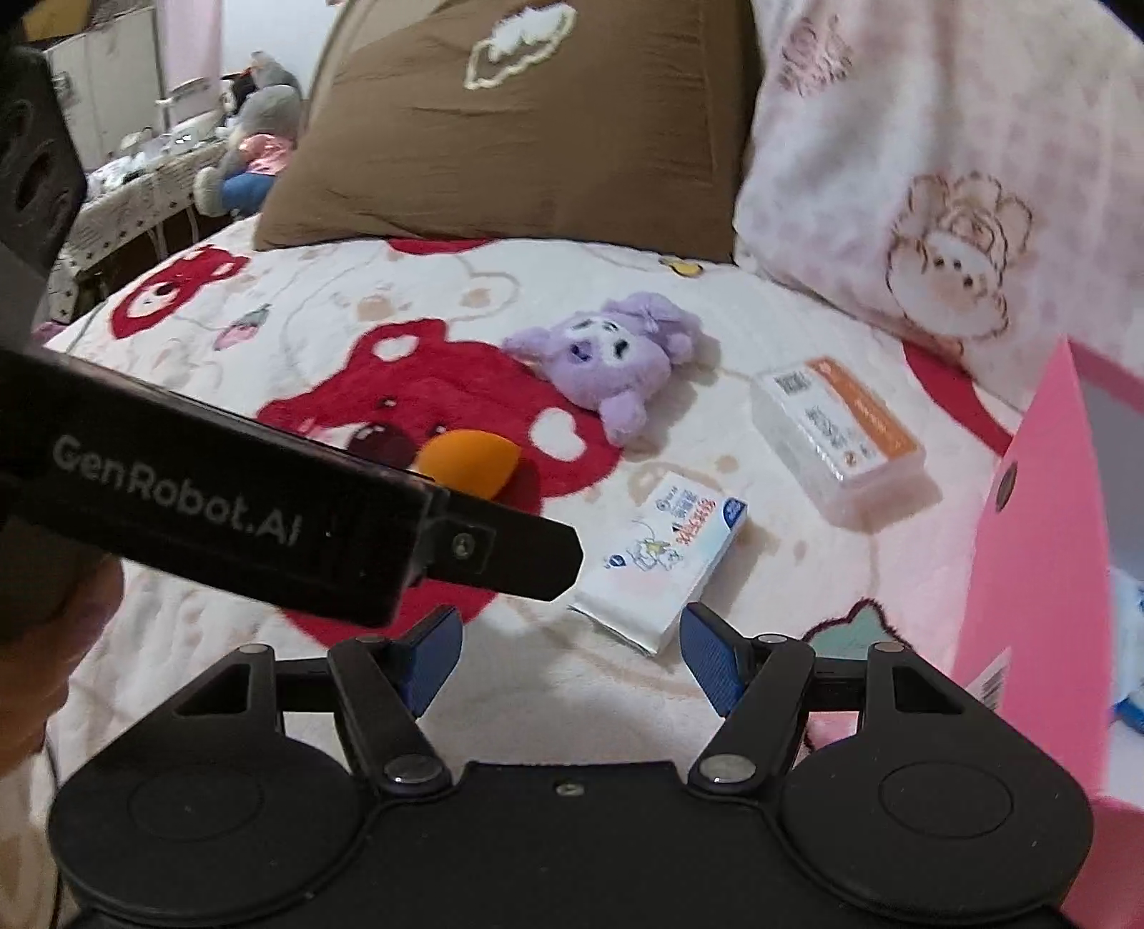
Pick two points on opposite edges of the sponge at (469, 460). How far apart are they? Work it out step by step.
True size ≈ 4.6 cm
Edge pixels: (424, 445), (512, 475)
Size in the image = √((512 - 424)² + (475 - 445)²) = 93 px
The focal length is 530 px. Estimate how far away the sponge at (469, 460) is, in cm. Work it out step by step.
Distance = focal length × true size / size in the image = 530 × 4.6 / 93 = 26.2 cm
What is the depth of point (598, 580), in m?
0.211
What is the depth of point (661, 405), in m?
0.299
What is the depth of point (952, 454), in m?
0.248
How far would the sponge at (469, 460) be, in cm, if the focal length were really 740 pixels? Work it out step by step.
Distance = focal length × true size / size in the image = 740 × 4.6 / 93 = 36.6 cm
